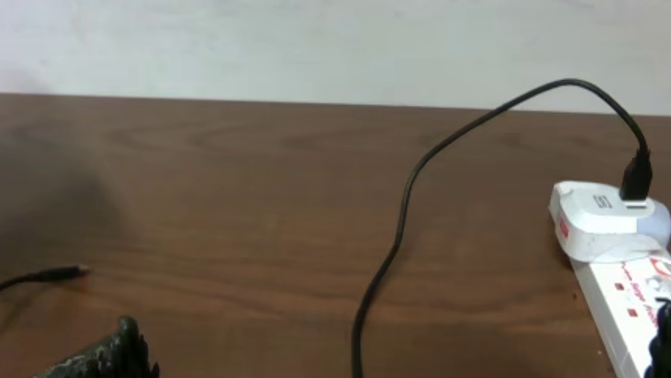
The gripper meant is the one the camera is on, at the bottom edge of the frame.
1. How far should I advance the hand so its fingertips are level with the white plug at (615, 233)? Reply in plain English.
The remaining forward travel before the fingers are even with the white plug at (615, 233) is 8.4 inches.
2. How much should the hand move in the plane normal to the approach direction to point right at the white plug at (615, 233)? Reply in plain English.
To center the white plug at (615, 233) on the tool axis, the gripper moves 5.7 inches right and 3.6 inches down.
